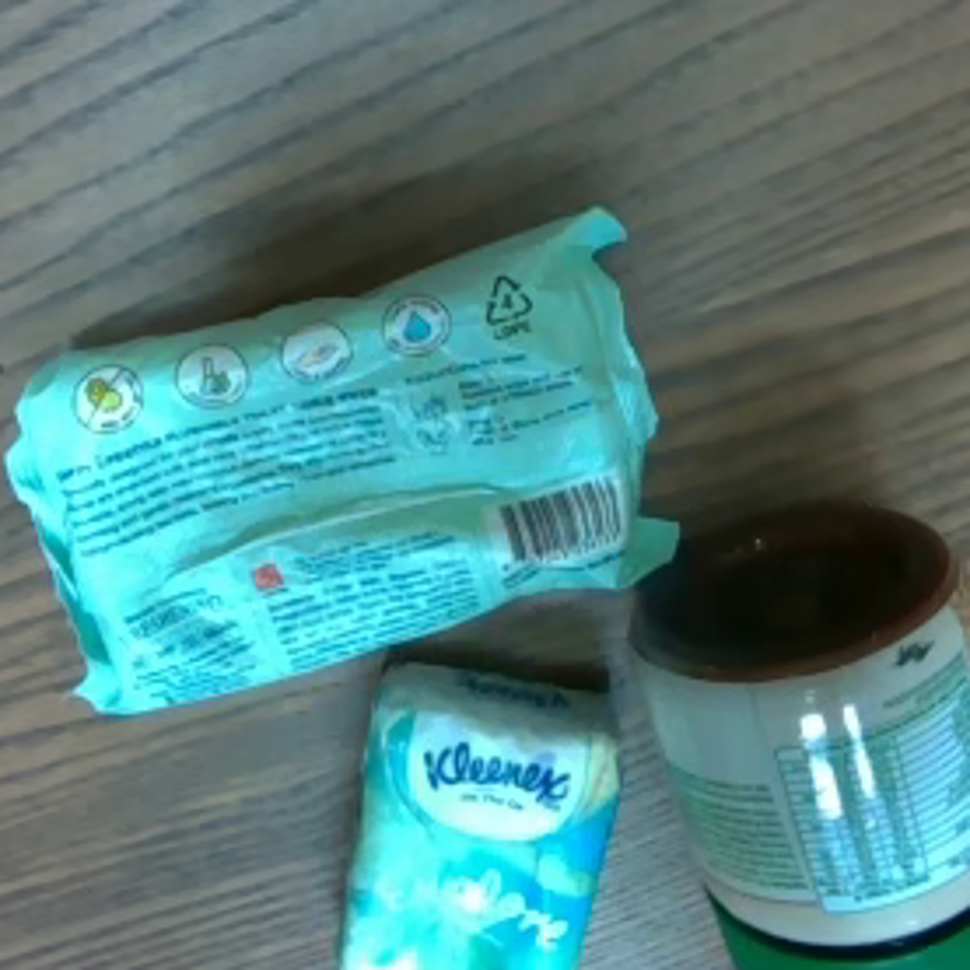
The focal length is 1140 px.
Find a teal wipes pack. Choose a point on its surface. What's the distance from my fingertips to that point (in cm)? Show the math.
Where the fingertips would meet: at (523, 811), depth ≈ 9.5 cm
Teal wipes pack: at (492, 768), depth ≈ 23.1 cm
Ahead = object depth − fingertip depth = 23.1 − 9.5 = 13.6 cm
Right of the fingertips ≈ -0.7 cm
Down from the fingertips ≈ 4.1 cm
Straight-line distance = √(ahead² + right² + down²) = √(13.6² + (-0.7)² + 4.1²) = 14.2 cm
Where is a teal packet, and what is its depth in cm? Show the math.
Location: (330, 470)
Edges: (47, 551), (645, 388)
Apparent size = √((645 − 47)² + (551 − 388)²) = 620 px
True size ≈ 12.0 cm
Depth = focal length × true size / apparent size = 1140 × 12.0 / 620 = 22.1 cm
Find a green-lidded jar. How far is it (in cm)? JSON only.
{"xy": [803, 639], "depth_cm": 20.1}
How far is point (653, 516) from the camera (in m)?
0.250
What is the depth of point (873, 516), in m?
0.238
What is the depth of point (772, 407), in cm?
24.7
